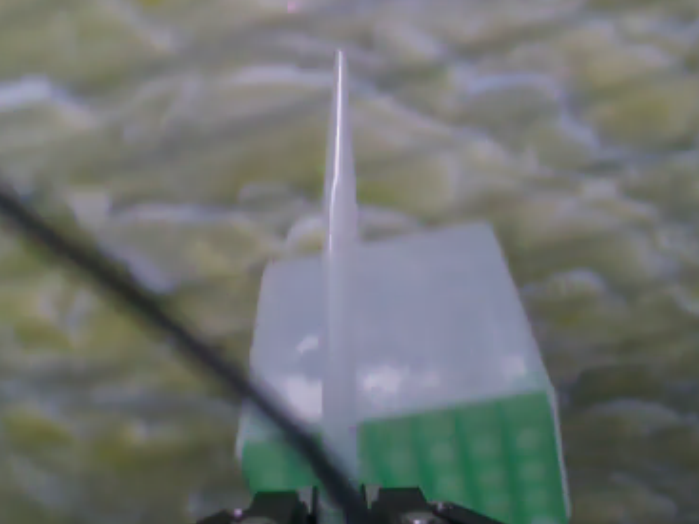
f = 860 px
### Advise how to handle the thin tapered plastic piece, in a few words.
Grip gently by the wide end.

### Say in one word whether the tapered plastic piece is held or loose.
Held

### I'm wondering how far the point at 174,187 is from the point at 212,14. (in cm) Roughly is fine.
9 cm.

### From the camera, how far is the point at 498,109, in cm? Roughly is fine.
39 cm.

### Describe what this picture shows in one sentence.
A gripper holds a translucent, tapered piece of plastic that looks like a pipette tip in front of a translucent white and green box on a mottled yellow-green and white surface, with a dark cable crossing the view.

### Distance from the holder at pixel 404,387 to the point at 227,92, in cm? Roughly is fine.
15 cm.

